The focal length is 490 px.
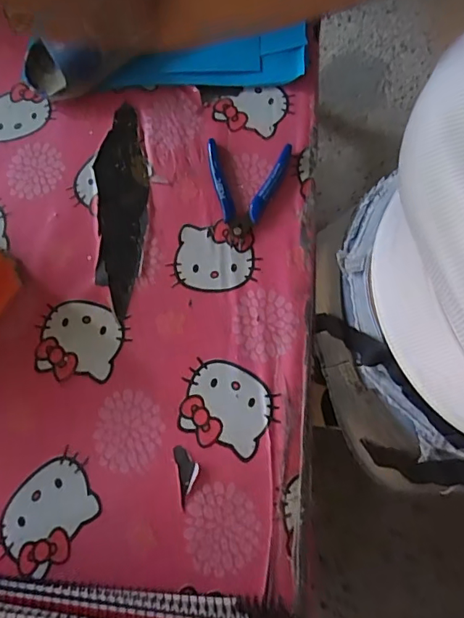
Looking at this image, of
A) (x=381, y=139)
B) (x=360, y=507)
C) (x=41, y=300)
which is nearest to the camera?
(x=41, y=300)

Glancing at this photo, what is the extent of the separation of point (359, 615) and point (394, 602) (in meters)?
0.086

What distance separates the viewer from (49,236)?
0.499 m

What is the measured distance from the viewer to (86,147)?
525 millimetres

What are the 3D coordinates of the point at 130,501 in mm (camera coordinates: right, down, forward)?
(-86, 160, 450)

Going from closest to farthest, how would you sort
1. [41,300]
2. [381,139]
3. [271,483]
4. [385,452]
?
[271,483], [41,300], [385,452], [381,139]

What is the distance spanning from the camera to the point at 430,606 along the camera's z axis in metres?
1.206

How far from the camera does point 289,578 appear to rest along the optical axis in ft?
1.392

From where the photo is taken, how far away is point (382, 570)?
4.060 feet

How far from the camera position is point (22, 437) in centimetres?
46.6

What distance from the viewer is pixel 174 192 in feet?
1.635

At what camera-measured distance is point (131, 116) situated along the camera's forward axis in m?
0.522

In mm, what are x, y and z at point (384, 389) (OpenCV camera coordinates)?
(129, 65, 423)

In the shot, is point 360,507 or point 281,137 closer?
point 281,137

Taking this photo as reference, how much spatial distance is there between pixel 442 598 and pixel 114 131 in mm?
1247

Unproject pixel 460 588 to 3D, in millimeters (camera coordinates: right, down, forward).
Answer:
(523, 623, 1206)

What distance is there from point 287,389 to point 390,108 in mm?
1243

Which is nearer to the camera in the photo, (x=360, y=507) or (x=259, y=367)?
(x=259, y=367)

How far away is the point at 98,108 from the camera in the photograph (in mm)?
524

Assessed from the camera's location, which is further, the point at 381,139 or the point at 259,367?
the point at 381,139

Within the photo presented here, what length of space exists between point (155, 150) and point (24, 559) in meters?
0.390

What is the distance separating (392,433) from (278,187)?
0.279 metres

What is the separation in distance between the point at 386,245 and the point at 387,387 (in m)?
0.130
